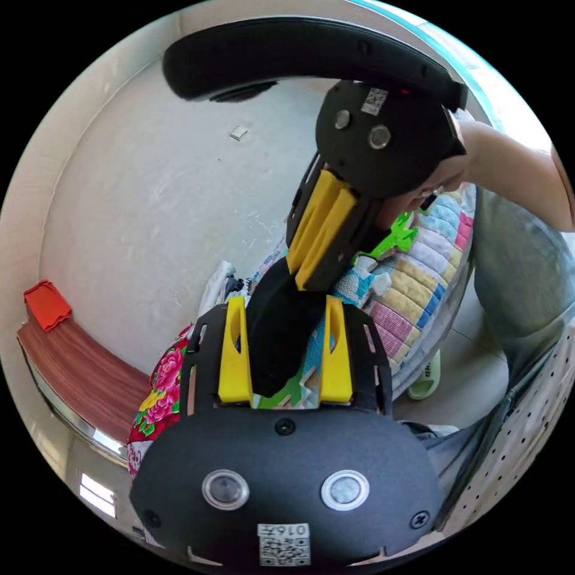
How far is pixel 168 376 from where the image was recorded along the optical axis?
889 millimetres

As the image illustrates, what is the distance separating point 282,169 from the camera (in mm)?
1218

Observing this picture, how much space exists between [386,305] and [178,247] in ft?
4.840

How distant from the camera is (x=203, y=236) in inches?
48.37

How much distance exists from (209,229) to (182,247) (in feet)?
0.890

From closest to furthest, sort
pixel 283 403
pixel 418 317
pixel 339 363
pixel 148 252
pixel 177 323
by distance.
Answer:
pixel 339 363, pixel 418 317, pixel 283 403, pixel 148 252, pixel 177 323

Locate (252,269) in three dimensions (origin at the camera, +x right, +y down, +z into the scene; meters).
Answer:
(-0.310, -0.197, 1.429)

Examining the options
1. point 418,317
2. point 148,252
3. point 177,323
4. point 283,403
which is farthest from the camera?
point 177,323

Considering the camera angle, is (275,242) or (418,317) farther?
(275,242)

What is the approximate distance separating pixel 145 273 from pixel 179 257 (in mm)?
368

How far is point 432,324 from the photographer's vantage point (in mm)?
322

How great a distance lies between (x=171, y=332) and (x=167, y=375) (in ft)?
1.969

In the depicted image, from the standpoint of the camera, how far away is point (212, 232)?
1238 millimetres

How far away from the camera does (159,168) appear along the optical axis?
0.920m

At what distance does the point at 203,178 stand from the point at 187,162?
0.739 ft

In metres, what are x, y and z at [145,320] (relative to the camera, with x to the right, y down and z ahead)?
(-1.383, 0.273, 1.262)

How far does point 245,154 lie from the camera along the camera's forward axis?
1.099m

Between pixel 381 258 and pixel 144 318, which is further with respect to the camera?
pixel 144 318

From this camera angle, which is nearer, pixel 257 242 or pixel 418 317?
pixel 418 317

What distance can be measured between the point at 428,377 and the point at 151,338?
2183 millimetres

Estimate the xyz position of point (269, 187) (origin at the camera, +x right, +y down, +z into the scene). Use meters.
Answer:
(-0.159, -0.870, 1.245)

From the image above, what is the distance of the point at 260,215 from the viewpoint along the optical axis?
51.37 inches

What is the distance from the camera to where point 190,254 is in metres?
1.239
